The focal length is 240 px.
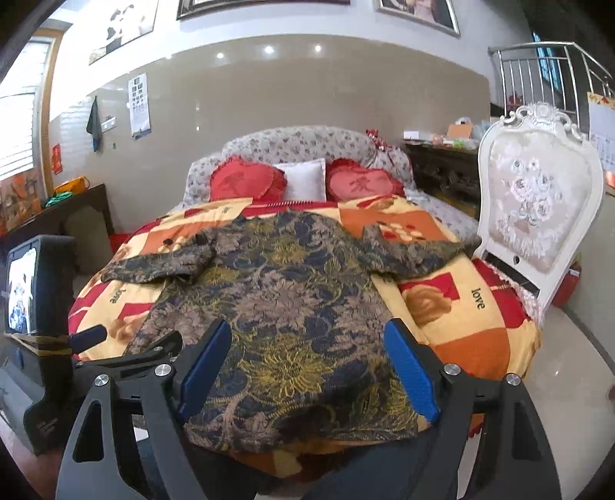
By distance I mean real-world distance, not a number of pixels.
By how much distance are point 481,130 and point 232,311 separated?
190.5 centimetres

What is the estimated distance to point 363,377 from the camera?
25.1 cm

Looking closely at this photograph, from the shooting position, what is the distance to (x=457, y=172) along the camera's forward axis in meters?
1.06

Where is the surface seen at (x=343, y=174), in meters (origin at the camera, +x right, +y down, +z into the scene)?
(0.183, -0.444, 1.192)

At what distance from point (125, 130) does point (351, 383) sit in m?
2.08

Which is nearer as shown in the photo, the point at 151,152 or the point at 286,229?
the point at 286,229

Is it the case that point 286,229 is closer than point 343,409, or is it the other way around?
point 343,409

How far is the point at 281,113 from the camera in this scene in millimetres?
1365

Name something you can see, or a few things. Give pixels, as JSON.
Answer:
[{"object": "white ornate chair", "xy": [538, 200]}]

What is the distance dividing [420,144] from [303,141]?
2.530 ft

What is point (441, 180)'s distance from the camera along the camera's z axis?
1.23m

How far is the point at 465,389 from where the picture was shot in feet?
0.19

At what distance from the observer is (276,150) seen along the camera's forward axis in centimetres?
119.3

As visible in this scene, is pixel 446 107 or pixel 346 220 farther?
pixel 446 107

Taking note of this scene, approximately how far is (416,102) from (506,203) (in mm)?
1331

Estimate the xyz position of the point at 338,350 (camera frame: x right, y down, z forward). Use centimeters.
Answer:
(3.8, 11.7, 28.1)

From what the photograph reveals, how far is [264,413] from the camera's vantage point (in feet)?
0.69

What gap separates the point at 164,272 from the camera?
442mm
